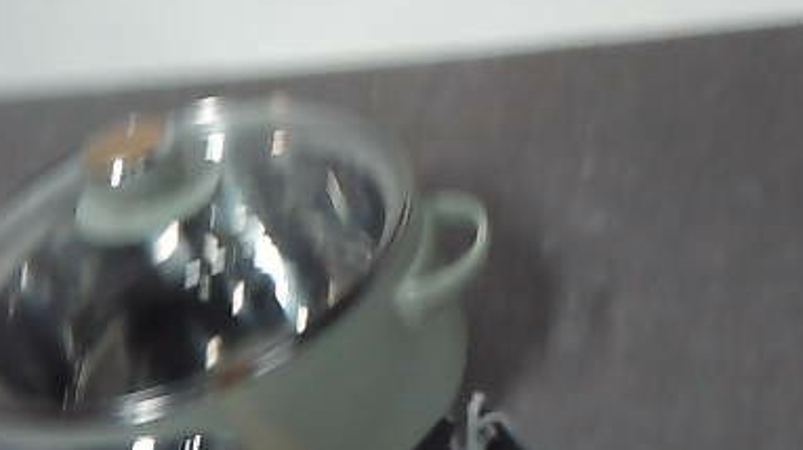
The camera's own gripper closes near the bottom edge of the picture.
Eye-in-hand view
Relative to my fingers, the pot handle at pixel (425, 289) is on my left.
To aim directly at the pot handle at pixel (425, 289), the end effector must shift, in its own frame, down.
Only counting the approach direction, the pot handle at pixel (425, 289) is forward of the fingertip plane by 27.5 centimetres.
